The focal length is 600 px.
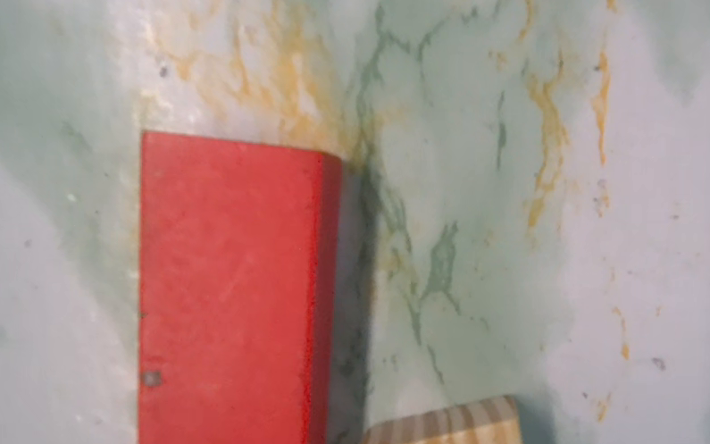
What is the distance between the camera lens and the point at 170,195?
0.348 ft

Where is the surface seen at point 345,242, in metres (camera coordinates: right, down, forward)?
(-0.001, 0.004, 0.117)

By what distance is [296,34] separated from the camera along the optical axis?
0.387 ft

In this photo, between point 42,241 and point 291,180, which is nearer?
point 291,180

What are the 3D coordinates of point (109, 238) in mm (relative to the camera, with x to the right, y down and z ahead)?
(-44, 4, 124)

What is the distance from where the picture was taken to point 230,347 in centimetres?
10.5

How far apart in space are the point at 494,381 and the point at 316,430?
0.116 feet

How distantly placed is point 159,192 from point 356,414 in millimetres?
51

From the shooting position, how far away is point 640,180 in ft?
0.355

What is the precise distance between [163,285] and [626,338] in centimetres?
8.4

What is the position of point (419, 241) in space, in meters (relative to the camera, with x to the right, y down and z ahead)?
(0.013, 0.004, 0.115)

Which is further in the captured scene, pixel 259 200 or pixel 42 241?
pixel 42 241

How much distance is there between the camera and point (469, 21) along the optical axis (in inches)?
4.45

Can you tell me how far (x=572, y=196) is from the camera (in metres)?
0.110

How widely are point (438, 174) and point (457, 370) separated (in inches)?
1.40

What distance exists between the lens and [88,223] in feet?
0.408

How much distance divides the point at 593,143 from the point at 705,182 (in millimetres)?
23

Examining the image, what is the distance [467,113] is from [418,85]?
0.40 inches

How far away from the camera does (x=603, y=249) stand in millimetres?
110

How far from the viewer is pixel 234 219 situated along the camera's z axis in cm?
10.5
